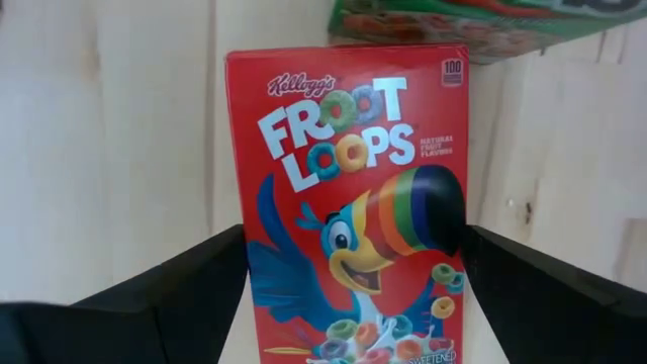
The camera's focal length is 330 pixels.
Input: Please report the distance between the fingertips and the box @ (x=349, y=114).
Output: My estimate: 1.7 inches.
